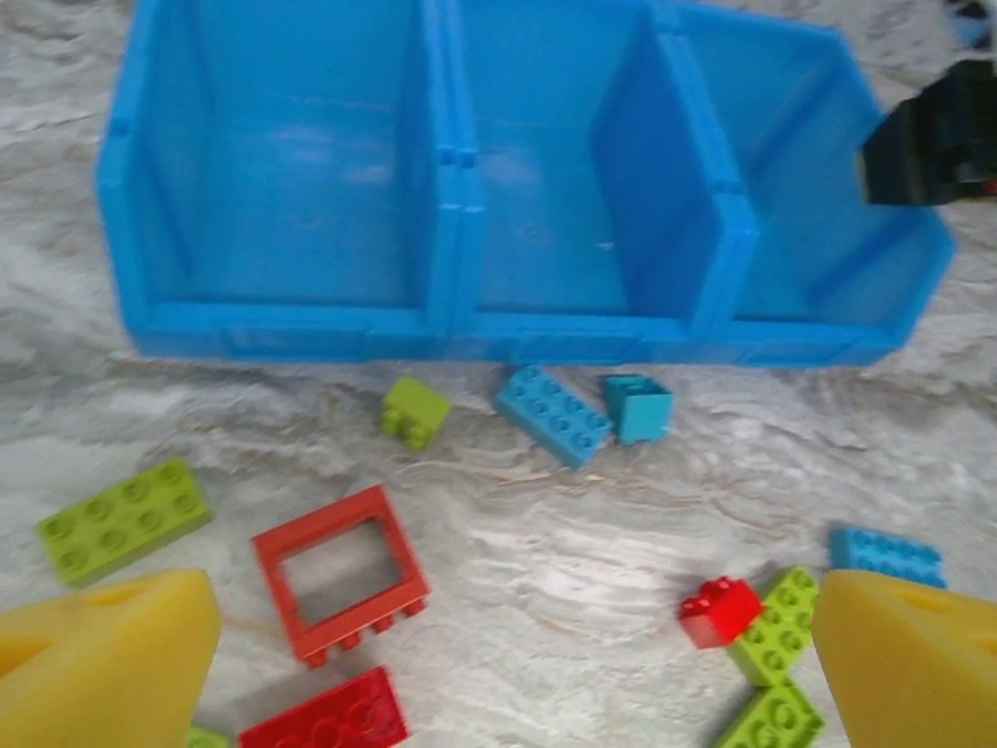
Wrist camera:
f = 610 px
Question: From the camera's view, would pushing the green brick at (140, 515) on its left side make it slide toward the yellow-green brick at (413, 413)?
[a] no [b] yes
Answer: [b]

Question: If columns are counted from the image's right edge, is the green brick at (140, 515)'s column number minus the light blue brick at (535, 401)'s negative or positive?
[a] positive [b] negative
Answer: [a]

